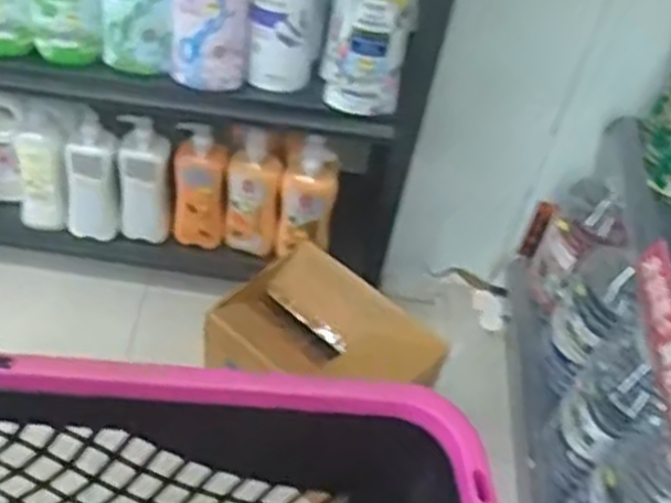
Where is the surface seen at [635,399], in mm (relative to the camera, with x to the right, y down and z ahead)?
(405, 202, 1236)

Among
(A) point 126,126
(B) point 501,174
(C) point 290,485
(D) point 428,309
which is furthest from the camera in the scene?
(D) point 428,309

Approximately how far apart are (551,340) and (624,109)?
1.309 feet

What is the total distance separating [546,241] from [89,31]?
847 millimetres

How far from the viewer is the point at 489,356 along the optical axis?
1750mm

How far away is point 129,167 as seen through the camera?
1502 millimetres

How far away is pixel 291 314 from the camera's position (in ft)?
4.57

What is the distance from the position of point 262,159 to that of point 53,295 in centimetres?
52.0

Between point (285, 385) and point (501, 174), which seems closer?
point (285, 385)

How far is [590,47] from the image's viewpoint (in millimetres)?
1411

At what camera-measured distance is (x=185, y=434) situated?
2.531ft

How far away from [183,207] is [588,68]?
0.71 metres

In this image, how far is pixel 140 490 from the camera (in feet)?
2.73

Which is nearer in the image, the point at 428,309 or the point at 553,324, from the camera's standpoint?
the point at 553,324

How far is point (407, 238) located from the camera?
69.23 inches

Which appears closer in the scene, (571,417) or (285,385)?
(285,385)

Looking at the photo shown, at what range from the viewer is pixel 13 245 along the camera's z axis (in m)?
1.63

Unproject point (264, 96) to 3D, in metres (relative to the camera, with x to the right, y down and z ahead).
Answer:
(-0.110, -0.240, 1.356)

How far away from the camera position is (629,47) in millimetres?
1401

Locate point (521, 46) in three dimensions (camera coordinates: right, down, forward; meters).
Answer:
(0.292, -0.323, 1.419)

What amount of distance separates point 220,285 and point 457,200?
0.48 meters

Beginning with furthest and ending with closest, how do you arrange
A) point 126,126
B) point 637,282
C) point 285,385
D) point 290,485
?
1. point 126,126
2. point 637,282
3. point 290,485
4. point 285,385

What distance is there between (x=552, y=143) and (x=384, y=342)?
476 millimetres
